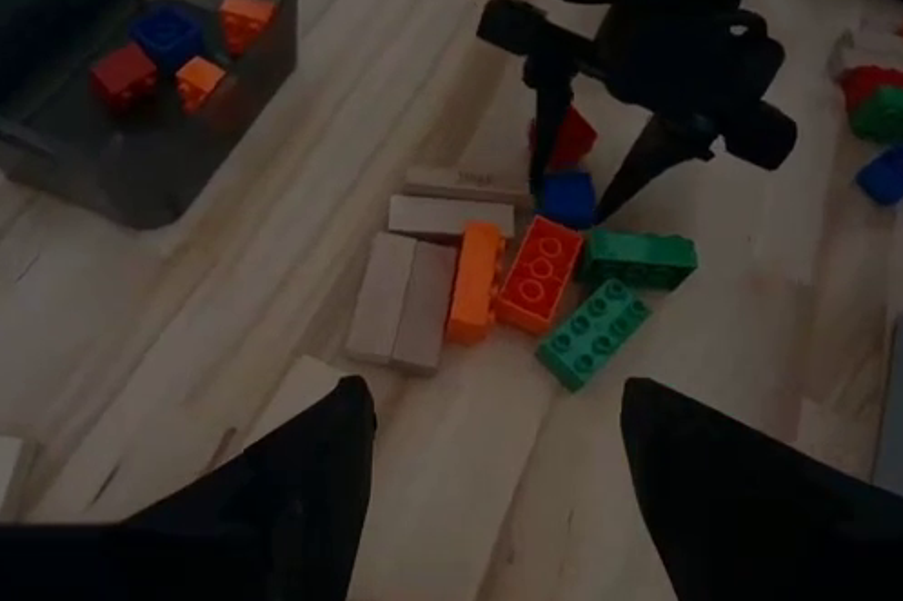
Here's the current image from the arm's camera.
In reality, the green brick at [578, 347] is 1.2 in wide.
The small red cube brick at [122, 69] is approximately 1.4 in in width.
